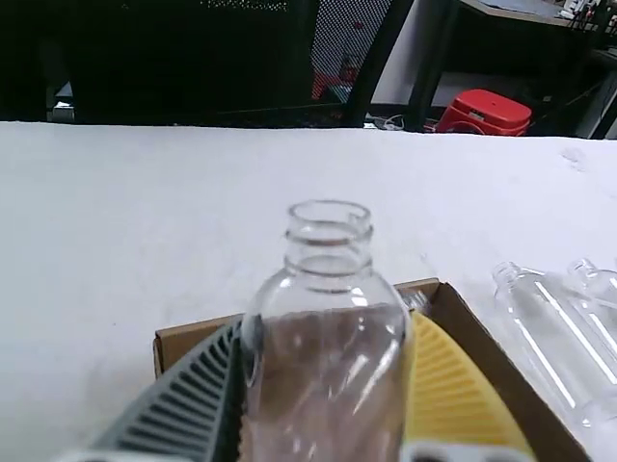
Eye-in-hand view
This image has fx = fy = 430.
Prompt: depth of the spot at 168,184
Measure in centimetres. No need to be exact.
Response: 36 centimetres

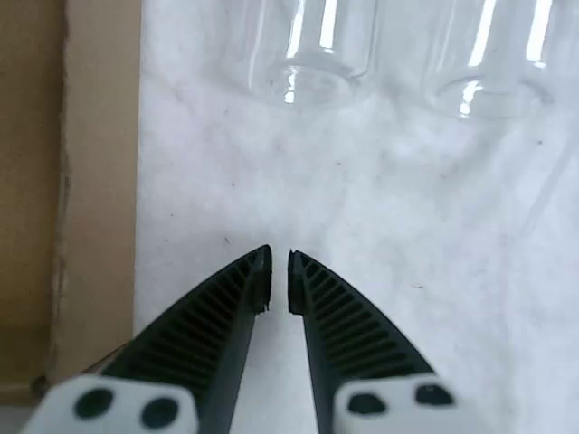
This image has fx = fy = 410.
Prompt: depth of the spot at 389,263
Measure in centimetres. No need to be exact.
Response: 17 centimetres

